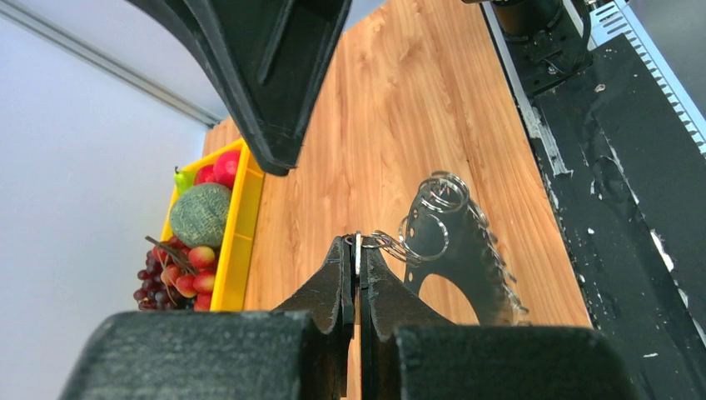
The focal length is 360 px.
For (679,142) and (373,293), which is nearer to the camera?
(373,293)

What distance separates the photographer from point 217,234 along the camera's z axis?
0.599 metres

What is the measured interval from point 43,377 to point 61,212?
27.3 cm

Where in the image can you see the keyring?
(447, 192)

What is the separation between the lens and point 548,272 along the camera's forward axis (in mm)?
337

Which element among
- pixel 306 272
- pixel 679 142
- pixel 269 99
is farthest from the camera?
pixel 306 272

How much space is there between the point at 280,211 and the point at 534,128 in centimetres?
41.0

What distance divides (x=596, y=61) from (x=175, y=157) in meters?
0.850

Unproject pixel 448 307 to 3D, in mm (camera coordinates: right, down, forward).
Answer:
(95, 112, 384)

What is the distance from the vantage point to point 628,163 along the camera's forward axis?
32.3 cm

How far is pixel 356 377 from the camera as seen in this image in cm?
9.5

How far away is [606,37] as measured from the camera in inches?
14.78

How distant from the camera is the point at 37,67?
27.04 inches

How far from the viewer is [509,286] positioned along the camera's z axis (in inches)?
13.94

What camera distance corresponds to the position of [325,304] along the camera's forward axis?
0.084m

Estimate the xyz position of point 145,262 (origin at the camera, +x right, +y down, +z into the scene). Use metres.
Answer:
(-0.438, 0.120, 0.729)

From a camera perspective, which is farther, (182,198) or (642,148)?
(182,198)

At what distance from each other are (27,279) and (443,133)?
689 mm
